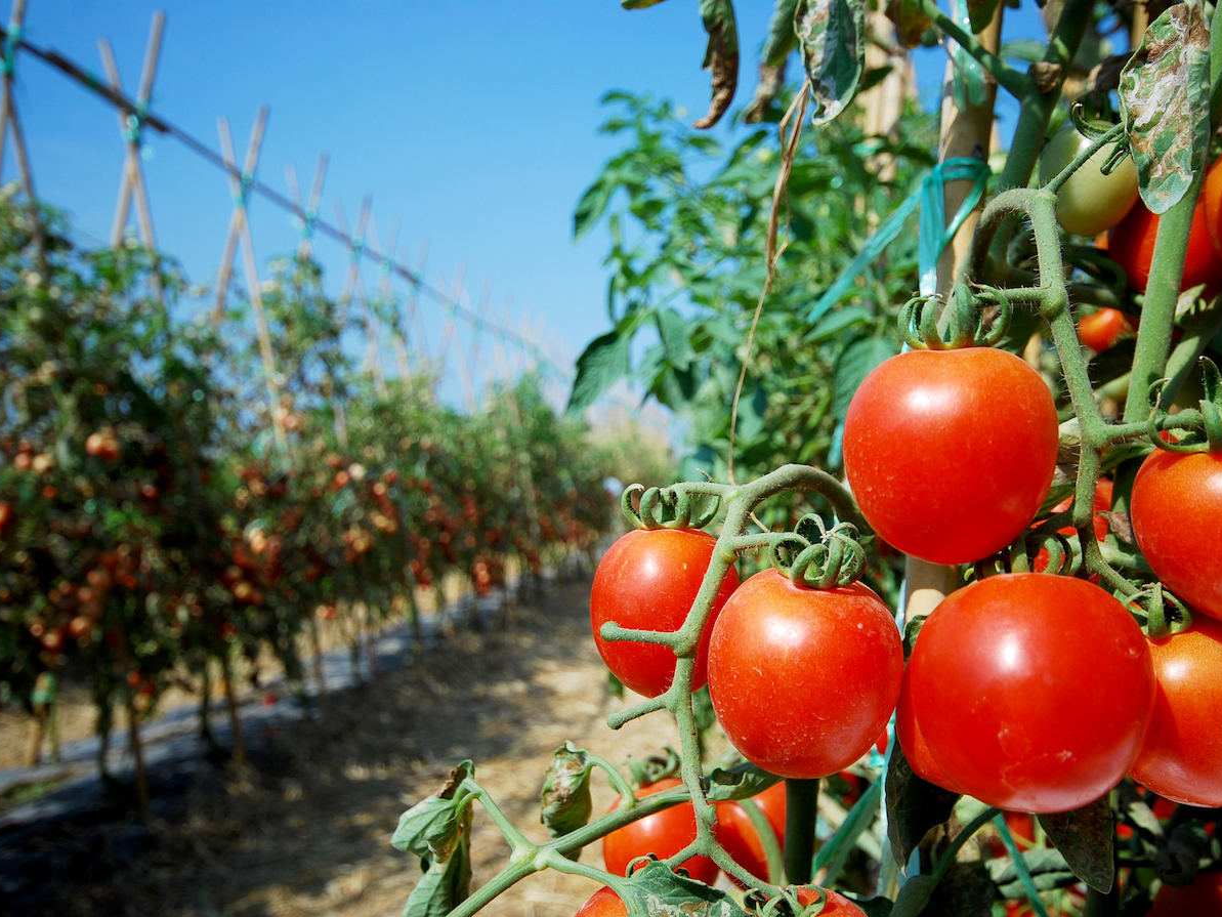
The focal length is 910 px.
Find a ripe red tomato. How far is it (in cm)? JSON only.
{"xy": [1029, 692], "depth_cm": 23.6}
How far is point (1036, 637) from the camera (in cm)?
23.7
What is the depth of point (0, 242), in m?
1.565
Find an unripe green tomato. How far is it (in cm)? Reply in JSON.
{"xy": [1088, 185], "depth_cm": 34.3}
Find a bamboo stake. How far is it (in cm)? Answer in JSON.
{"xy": [130, 136], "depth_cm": 221.5}
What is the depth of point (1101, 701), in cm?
23.3
